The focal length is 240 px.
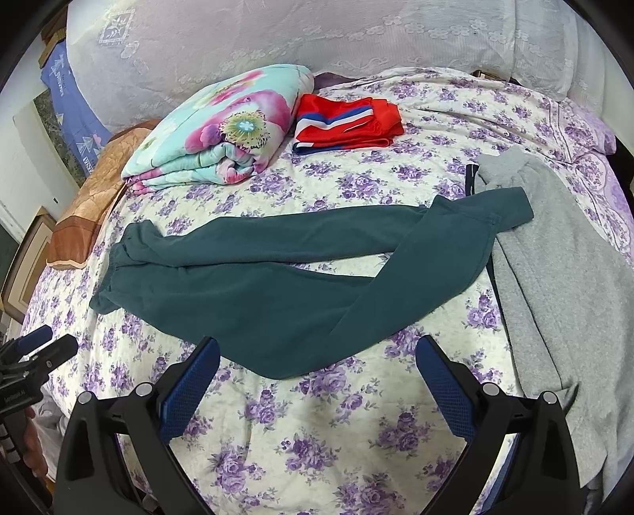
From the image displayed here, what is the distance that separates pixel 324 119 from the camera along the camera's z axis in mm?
471

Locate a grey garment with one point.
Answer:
(555,277)

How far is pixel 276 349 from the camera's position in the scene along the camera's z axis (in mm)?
255

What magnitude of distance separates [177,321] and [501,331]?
408 millimetres

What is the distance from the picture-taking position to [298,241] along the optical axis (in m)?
0.329

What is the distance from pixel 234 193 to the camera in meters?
0.401

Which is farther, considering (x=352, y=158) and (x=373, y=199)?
(x=352, y=158)

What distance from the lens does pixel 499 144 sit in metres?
0.384

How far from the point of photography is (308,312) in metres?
0.274

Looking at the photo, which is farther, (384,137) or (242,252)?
(384,137)

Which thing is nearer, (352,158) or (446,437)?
(446,437)

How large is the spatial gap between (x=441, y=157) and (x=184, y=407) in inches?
20.06

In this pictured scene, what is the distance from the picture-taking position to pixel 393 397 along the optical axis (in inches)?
8.49

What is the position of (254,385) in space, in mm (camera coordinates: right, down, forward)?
(-72, 130, 245)

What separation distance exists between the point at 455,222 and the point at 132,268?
1.750 ft

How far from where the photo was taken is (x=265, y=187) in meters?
0.395

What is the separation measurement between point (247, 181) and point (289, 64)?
0.427m

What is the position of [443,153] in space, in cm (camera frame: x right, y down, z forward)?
(24.8, -22.8, 39.7)
